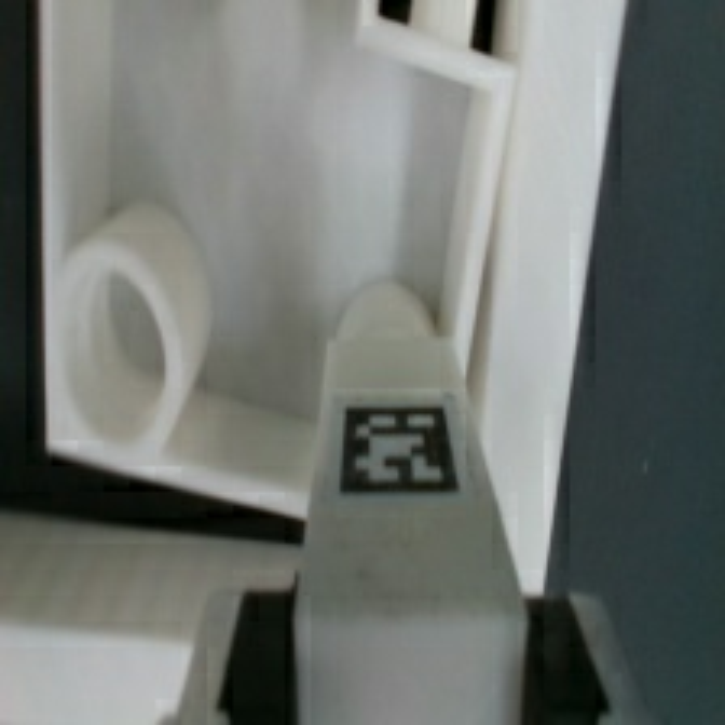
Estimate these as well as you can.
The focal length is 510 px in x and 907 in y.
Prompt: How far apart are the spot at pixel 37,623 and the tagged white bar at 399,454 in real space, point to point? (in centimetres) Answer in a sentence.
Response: Measured point to point, the spot at pixel 37,623 and the tagged white bar at 399,454 are 11.7 cm apart.

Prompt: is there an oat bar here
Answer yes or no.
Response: no

